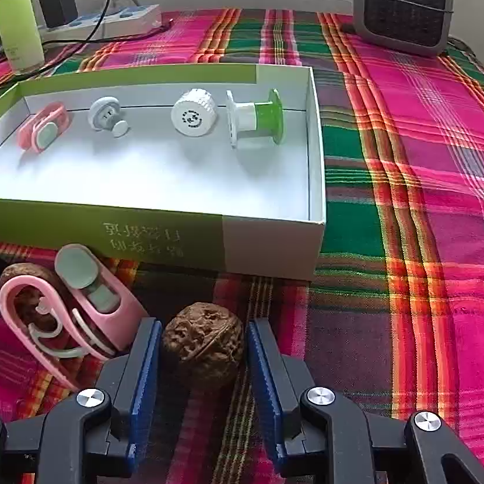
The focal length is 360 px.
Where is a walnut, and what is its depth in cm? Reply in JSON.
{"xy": [204, 343], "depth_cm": 10.9}
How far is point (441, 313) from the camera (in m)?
0.129
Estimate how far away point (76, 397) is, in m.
0.078
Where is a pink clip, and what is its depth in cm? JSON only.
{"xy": [42, 127], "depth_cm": 23.5}
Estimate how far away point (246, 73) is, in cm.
22.6
